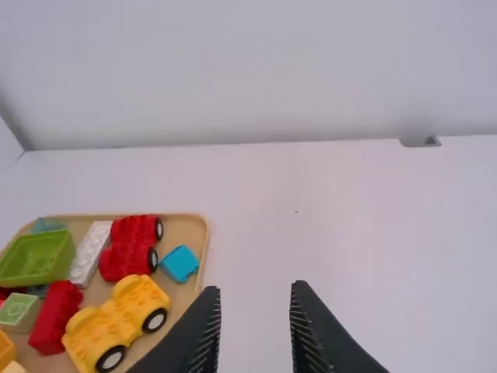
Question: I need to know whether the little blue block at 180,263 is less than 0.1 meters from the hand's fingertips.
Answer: No

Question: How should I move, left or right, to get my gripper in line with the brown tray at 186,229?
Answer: Left

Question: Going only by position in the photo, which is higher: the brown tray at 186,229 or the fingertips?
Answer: The brown tray at 186,229

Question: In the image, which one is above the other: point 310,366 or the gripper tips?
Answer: The gripper tips

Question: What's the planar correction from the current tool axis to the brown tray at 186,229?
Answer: 9.3 centimeters to the left / 15.7 centimeters down

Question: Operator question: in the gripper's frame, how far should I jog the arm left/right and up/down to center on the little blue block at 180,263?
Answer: 8.5 centimeters to the left / 15.4 centimeters down

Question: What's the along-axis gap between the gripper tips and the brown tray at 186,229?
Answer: 27.4 centimeters

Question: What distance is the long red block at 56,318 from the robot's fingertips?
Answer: 29.3 centimeters

